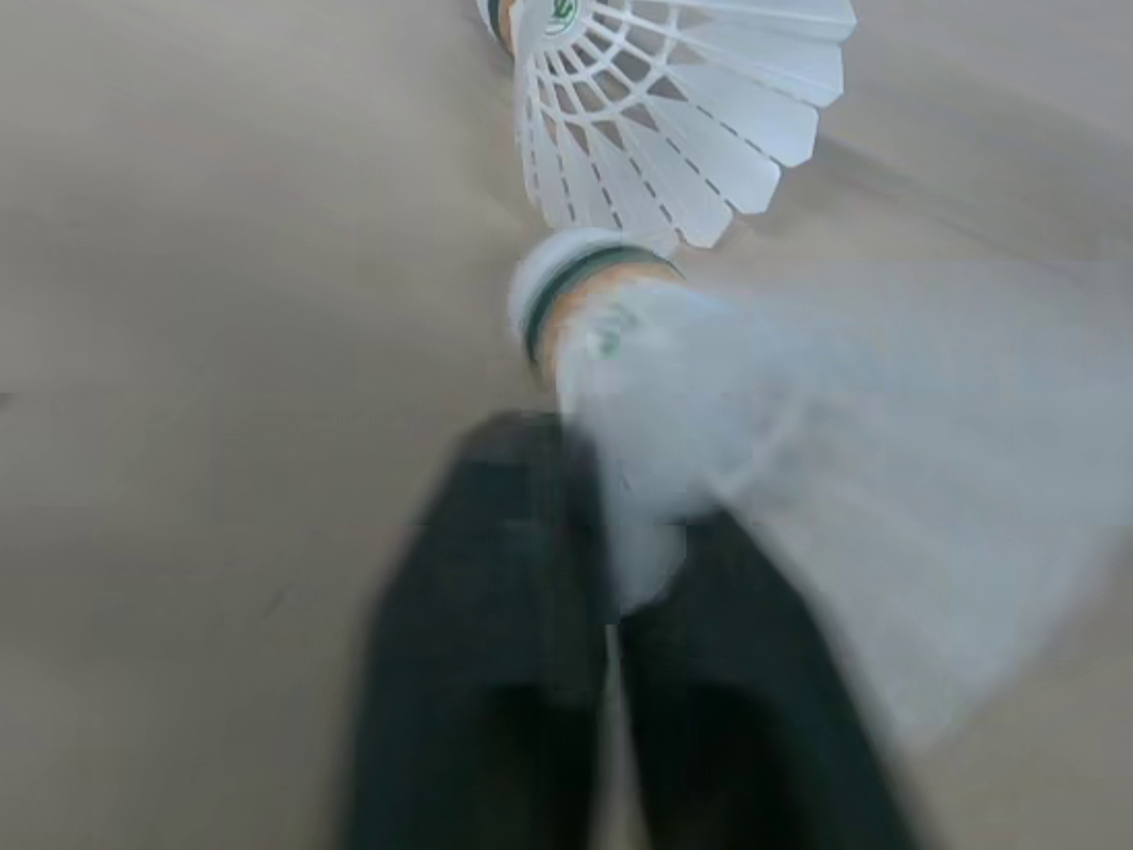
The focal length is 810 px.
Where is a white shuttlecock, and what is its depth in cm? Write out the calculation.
Position in the image: (675, 40)
Endpoints: (516, 114), (853, 30)
Apparent size = sqrt((853 - 516)^2 + (114 - 30)^2) = 347 px
Real size: about 6.9 cm
Depth = focal length * real size / apparent size = 810 * 6.9 / 347 = 16.1 cm
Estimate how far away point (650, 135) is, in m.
0.175
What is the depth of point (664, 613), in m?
0.064
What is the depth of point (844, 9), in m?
0.158
